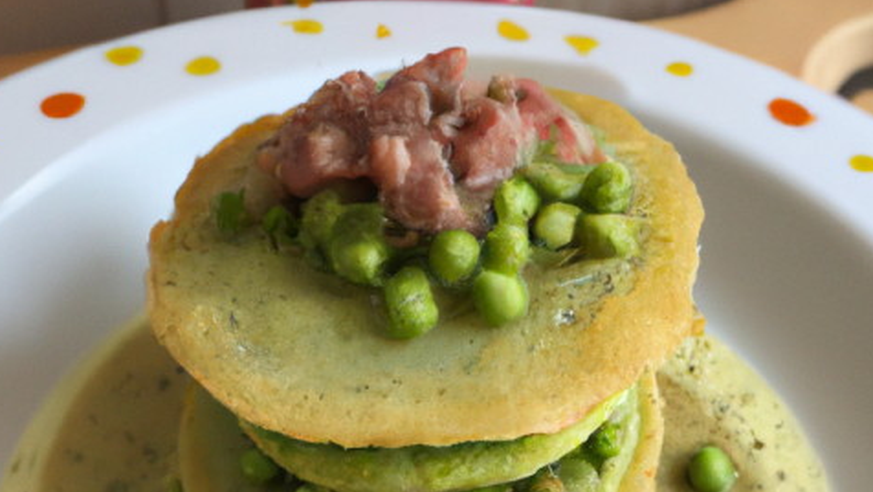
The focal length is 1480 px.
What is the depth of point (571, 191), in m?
0.289
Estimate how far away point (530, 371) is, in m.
0.267
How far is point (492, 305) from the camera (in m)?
0.268
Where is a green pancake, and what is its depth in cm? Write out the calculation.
Pixel: (424, 461)
Opposite edges: (266, 454), (622, 402)
Apparent span = sqrt((622 - 266)**2 + (454 - 402)**2) = 360 px
True span ~ 6.7 cm
Depth = focal length * true span / apparent span = 1480 * 6.7 / 360 = 27.5 cm
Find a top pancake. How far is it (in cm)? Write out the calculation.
Pixel: (439, 373)
Opposite edges: (158, 335), (692, 307)
Apparent span = sqrt((692 - 158)**2 + (335 - 307)**2) = 535 px
True span ~ 9.9 cm
Depth = focal length * true span / apparent span = 1480 * 9.9 / 535 = 27.4 cm
